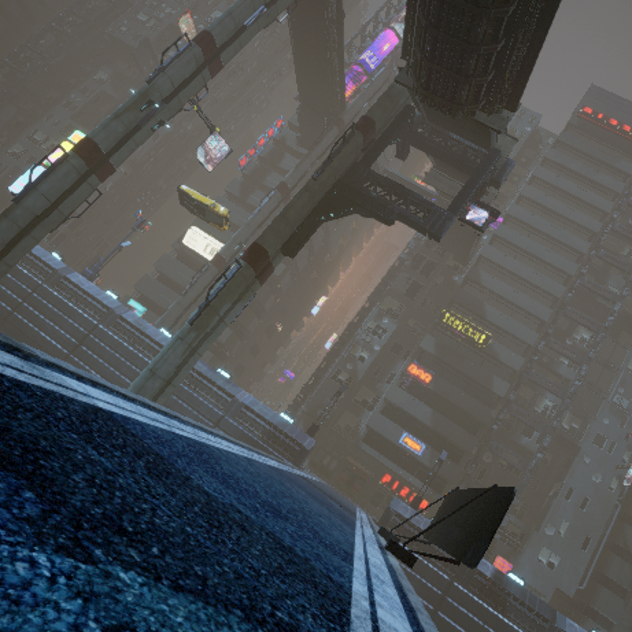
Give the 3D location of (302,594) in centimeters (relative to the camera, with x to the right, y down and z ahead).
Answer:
(-8, 177, 270)

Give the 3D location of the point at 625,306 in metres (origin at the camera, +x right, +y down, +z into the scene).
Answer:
(32.88, -0.98, 43.65)

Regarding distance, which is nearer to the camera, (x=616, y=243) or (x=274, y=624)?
(x=274, y=624)

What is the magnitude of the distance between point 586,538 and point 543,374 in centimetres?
1532

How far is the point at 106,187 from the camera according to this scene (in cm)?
5912

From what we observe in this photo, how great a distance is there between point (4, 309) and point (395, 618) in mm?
39450

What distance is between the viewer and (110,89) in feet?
209

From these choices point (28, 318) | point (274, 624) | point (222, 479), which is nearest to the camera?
point (274, 624)

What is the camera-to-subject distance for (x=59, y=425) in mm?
2808

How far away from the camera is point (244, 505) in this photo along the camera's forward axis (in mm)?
4219

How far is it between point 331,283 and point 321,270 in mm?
7021

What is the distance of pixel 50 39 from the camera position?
222 feet

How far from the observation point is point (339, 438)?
4130 centimetres

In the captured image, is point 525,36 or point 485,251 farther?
point 485,251

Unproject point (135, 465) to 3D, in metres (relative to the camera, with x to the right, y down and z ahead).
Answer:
(-1.21, 1.02, 3.05)

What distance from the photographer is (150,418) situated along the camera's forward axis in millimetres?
5466

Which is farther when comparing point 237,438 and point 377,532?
point 237,438

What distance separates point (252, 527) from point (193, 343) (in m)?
16.8

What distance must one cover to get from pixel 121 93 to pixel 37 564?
240 ft

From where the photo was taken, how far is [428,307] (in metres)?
45.7

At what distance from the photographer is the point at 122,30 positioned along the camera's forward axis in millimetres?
63471

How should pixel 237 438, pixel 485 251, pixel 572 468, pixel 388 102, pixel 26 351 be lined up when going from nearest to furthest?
1. pixel 26 351
2. pixel 388 102
3. pixel 237 438
4. pixel 572 468
5. pixel 485 251

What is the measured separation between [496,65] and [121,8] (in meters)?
68.9
